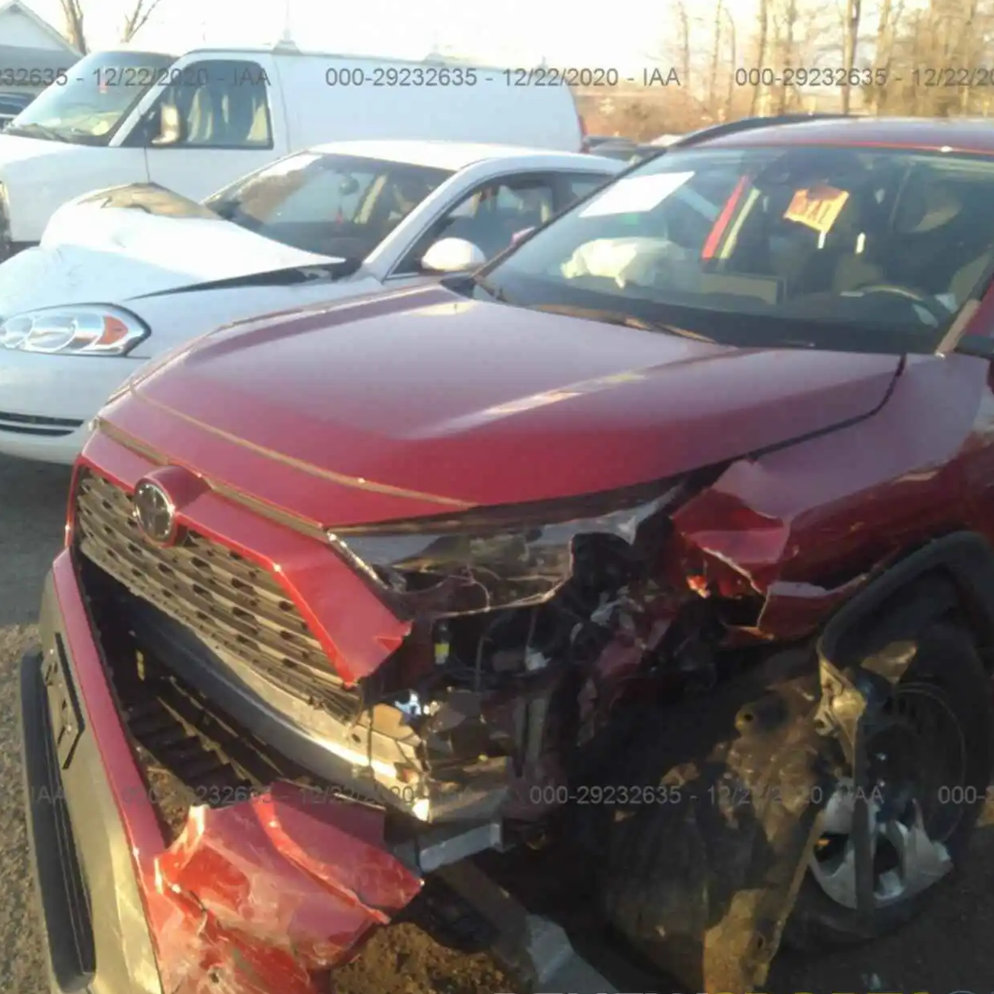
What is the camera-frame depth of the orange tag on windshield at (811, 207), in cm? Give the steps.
Opposite edges: (832, 186), (809, 229)
True size across the view ≈ 14.3 cm
Apparent size = √((832 − 809)² + (229 − 186)²) = 49 px
Focal length ≈ 1220 px
Depth = focal length × true size ÷ apparent size = 1220 × 14.3 ÷ 49 = 356.0 cm
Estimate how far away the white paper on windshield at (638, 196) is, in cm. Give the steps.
Opposite edges: (581, 216), (694, 171)
True size across the view ≈ 41.2 cm
Apparent size = √((694 − 581)² + (216 − 171)²) = 122 px
Depth = focal length × true size ÷ apparent size = 1220 × 41.2 ÷ 122 = 412.0 cm
